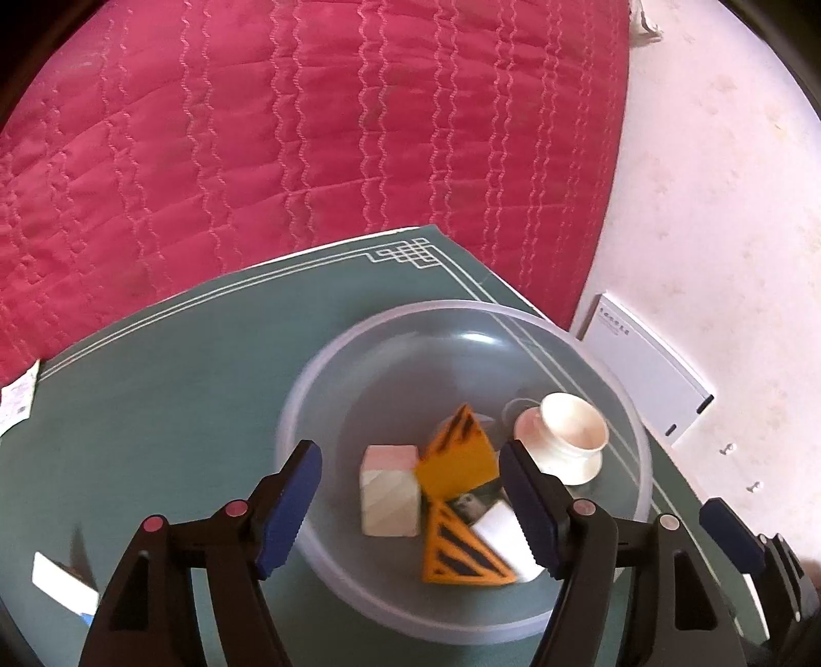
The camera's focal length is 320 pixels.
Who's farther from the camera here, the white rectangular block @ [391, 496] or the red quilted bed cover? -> the red quilted bed cover
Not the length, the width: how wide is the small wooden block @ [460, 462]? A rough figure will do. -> about 0.04 m
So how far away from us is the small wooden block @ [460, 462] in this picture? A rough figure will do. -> about 0.15 m
